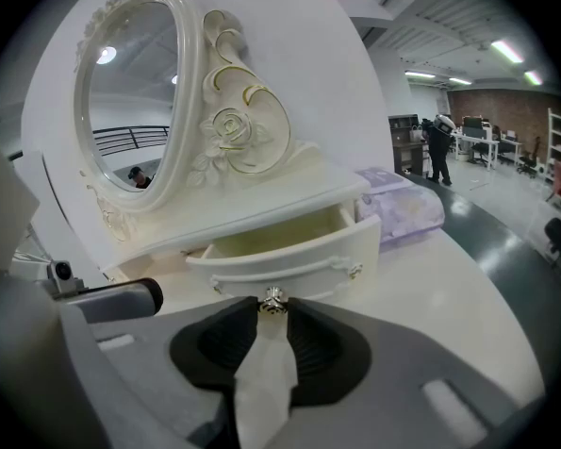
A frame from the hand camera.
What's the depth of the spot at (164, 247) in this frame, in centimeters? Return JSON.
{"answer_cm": 17.0}
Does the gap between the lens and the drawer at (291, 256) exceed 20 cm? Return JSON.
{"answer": false}
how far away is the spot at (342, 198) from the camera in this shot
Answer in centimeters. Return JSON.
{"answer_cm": 11.3}
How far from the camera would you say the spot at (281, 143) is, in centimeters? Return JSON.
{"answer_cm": 20.5}
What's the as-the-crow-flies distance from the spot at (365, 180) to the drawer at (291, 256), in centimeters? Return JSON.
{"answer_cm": 9.2}
